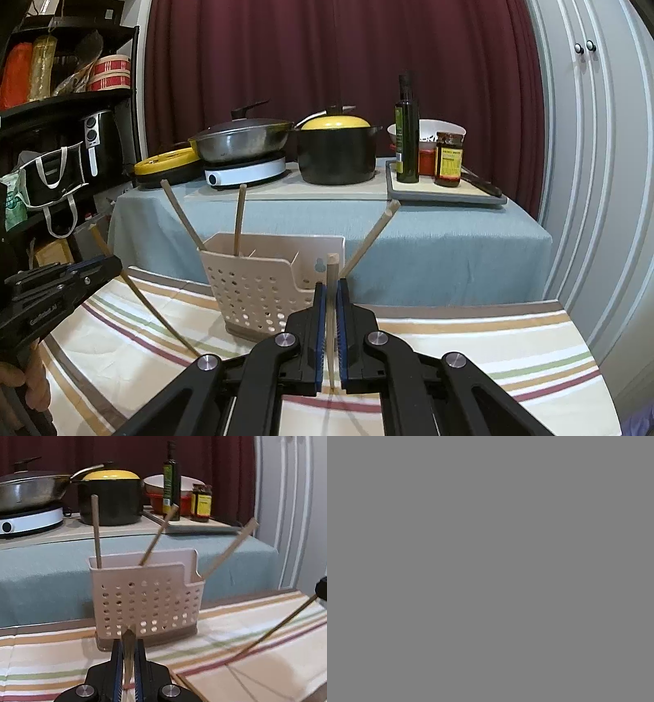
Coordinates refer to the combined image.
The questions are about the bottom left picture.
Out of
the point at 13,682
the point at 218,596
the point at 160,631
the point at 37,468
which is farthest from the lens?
the point at 37,468

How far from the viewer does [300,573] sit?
3.129ft

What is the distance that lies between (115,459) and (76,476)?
0.298 meters

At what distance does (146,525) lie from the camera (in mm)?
716

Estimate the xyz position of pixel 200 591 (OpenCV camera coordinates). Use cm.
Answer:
(6.4, 3.7, 38.6)

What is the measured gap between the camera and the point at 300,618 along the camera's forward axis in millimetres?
483

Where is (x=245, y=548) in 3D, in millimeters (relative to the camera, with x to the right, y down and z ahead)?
(262, -67, 691)

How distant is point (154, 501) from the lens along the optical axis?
2.761ft

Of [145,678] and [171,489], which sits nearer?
[145,678]

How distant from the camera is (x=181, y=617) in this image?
0.386 meters

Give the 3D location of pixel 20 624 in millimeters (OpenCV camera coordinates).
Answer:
(-365, 139, 488)

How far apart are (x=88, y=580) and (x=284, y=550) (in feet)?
3.142

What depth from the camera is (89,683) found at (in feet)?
0.256

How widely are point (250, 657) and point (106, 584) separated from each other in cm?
27.3

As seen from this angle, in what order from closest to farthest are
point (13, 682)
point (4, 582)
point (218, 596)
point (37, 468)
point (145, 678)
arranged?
point (145, 678)
point (13, 682)
point (4, 582)
point (218, 596)
point (37, 468)

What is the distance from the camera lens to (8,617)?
18.55 inches

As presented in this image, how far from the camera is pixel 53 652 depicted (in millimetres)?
335

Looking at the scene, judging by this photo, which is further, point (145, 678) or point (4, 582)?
point (4, 582)

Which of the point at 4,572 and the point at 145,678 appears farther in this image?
the point at 4,572

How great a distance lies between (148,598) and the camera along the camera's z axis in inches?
13.54

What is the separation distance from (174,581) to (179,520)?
0.448 meters

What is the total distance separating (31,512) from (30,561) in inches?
5.95

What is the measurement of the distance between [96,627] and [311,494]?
3.352 feet
